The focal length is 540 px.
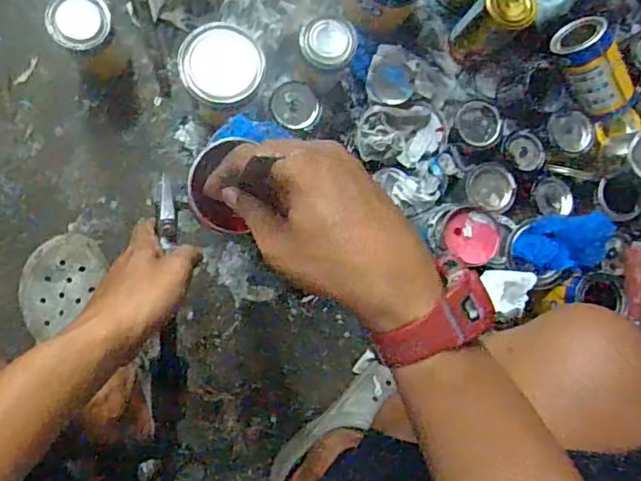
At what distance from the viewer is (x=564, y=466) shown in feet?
1.059

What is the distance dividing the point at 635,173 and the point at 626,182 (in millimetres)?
20

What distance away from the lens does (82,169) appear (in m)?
0.759

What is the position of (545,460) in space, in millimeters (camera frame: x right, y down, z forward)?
(128, 124, 319)

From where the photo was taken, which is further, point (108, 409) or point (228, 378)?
point (228, 378)

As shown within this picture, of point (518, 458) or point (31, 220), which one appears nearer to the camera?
point (518, 458)

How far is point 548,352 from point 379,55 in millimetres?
514

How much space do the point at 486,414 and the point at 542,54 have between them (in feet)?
2.022

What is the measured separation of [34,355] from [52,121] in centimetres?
50.8

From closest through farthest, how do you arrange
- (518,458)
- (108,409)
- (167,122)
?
(518,458) < (108,409) < (167,122)

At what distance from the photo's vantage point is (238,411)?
30.50 inches

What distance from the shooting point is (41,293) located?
694 mm

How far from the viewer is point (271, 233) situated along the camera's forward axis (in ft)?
1.081

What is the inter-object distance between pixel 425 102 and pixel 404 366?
56.3 centimetres

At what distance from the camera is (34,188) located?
2.466 feet

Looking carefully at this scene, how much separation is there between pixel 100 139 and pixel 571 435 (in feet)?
2.221

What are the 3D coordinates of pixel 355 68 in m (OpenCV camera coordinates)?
(0.051, -0.252, 0.780)

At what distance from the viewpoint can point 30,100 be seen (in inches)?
29.63

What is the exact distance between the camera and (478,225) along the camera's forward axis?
722mm

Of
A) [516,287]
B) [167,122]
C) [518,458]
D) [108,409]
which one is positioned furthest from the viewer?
[167,122]

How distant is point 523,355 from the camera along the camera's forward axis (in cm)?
40.2

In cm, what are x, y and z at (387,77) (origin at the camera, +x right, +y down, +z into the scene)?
(9.6, -23.6, 76.6)

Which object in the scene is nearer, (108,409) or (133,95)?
(108,409)
